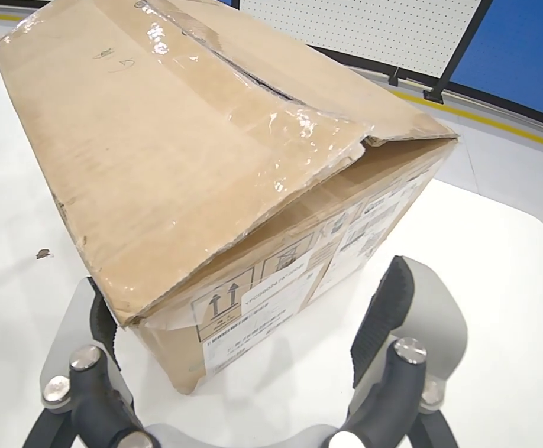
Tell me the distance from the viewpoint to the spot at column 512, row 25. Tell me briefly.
Somewhere near 1.73 m.
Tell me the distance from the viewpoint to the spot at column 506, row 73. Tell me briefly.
Somewhere near 1.92 m.
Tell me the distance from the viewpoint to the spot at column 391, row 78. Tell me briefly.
Somewhere near 2.14 m.
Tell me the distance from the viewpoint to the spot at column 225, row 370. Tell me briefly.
Somewhere near 0.24 m.
